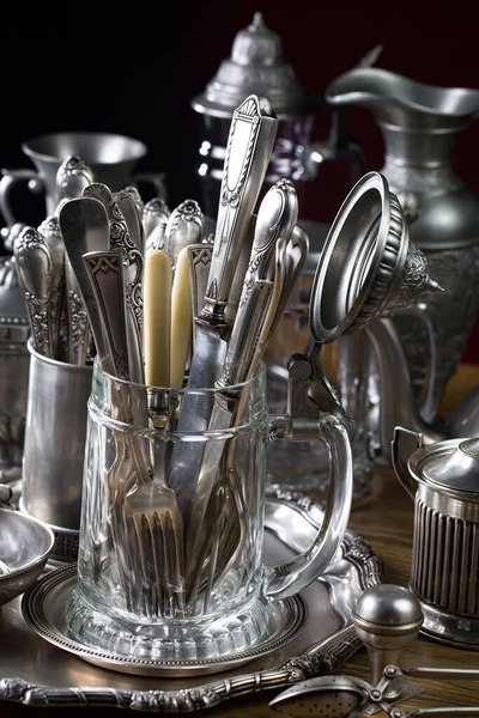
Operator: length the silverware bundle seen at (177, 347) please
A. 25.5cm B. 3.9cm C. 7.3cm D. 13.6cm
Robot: A
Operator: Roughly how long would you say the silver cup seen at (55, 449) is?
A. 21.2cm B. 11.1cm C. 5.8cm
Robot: B
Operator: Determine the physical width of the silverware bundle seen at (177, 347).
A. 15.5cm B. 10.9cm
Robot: B
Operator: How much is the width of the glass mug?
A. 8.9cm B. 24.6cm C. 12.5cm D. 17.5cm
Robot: C
